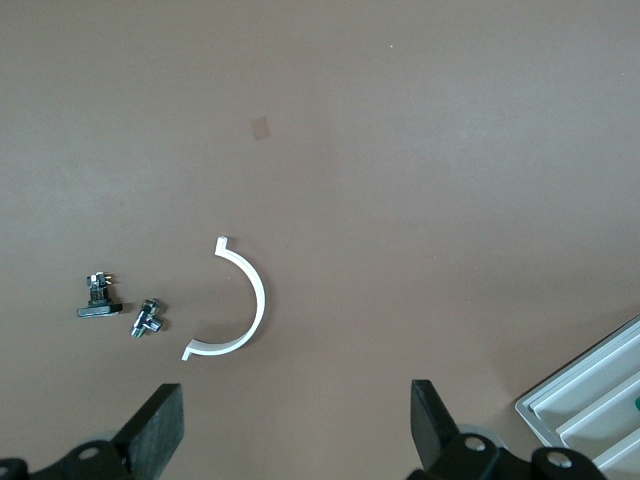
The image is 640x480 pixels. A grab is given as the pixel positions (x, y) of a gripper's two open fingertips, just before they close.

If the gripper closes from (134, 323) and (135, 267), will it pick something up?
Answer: No

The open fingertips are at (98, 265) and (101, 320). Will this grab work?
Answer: Yes

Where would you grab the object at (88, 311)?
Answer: [[90, 268], [115, 320]]

